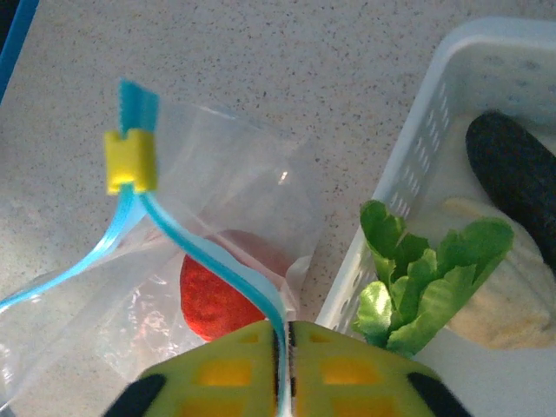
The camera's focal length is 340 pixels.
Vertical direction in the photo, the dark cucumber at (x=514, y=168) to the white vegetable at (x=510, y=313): down.
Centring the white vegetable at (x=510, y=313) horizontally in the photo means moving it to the left.
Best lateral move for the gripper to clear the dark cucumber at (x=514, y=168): left.
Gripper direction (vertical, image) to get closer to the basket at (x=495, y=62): up.
